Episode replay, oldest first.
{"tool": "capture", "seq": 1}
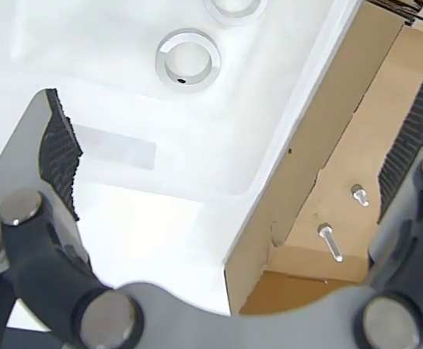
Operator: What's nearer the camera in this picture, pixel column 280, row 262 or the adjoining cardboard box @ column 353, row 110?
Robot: The adjoining cardboard box @ column 353, row 110.
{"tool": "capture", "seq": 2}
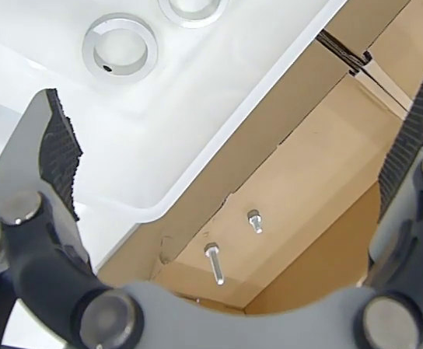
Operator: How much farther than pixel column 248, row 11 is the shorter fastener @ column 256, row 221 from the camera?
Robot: 6 inches.
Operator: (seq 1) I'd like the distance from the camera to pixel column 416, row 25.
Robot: 8 inches.
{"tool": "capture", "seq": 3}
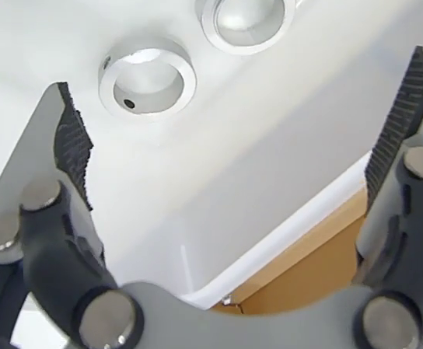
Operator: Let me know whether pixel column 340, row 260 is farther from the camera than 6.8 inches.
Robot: Yes.
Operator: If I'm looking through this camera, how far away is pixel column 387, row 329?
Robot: 2 inches.
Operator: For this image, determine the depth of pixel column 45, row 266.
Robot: 3 inches.
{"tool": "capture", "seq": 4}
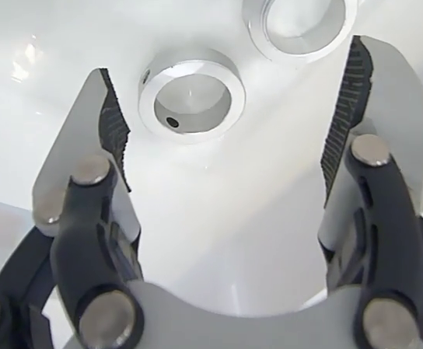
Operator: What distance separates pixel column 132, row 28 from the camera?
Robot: 6 inches.
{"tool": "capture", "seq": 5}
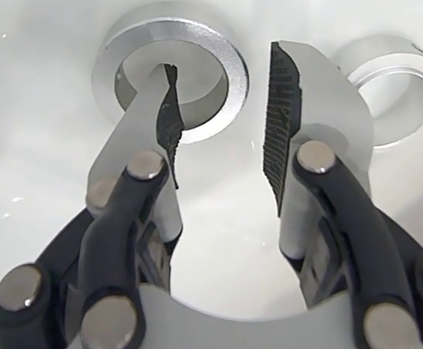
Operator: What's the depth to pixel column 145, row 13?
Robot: 4 inches.
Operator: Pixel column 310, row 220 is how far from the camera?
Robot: 3 inches.
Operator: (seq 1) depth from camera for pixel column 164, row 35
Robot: 11 inches.
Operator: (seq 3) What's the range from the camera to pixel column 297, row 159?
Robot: 10 inches.
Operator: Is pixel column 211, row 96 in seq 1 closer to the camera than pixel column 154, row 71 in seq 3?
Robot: No.
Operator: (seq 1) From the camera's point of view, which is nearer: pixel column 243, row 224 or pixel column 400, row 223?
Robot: Pixel column 400, row 223.
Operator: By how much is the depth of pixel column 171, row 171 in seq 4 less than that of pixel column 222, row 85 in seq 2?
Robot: 3 inches.
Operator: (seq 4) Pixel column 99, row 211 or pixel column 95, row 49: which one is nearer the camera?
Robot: Pixel column 99, row 211.
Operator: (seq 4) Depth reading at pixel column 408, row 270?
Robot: 3 inches.
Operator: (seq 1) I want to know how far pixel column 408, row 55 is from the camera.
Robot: 12 inches.
